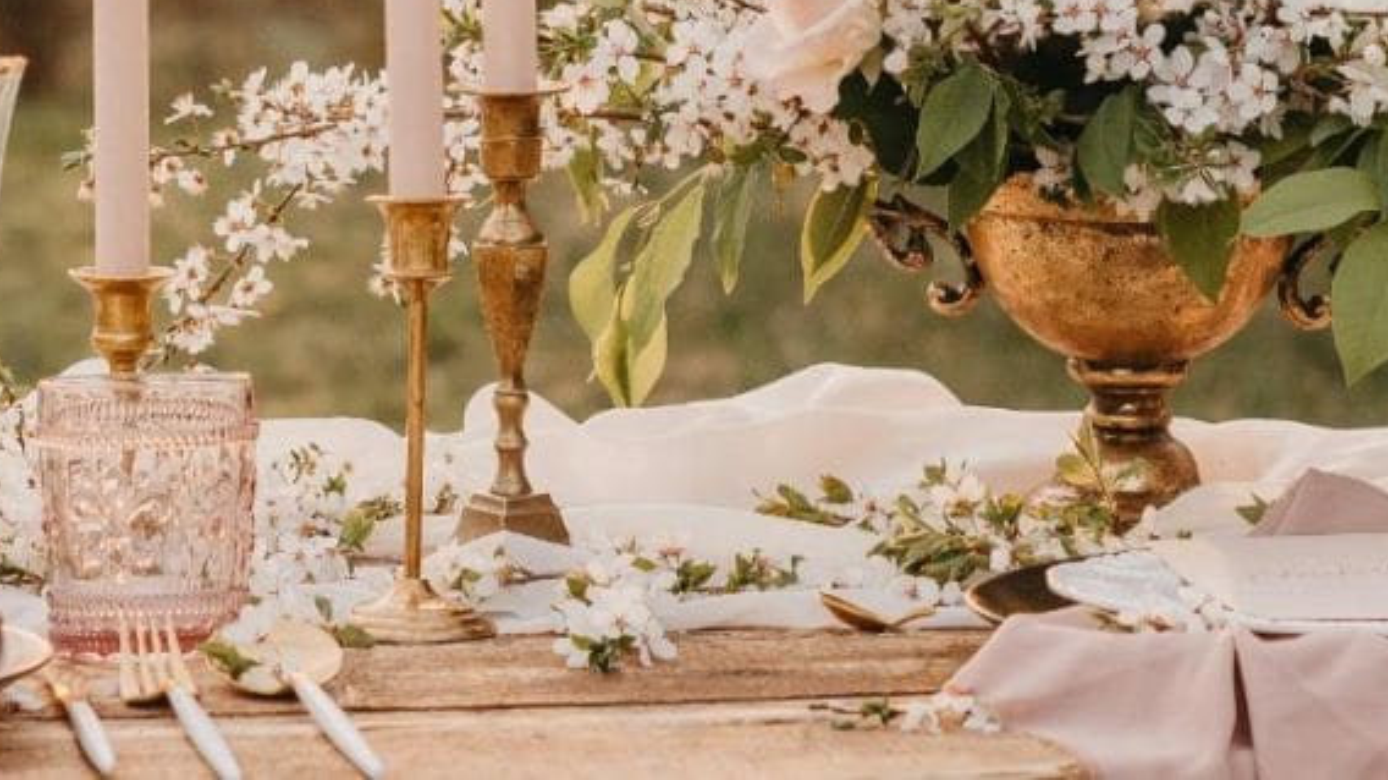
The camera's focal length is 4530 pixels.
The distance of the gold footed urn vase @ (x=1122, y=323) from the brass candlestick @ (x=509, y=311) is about 0.25 meters.
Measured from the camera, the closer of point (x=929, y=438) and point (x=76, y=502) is point (x=76, y=502).
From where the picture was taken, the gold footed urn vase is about 1.75 meters away.
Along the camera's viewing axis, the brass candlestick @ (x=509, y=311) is 1.67 meters out.
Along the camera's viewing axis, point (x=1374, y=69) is 1.65 meters out.
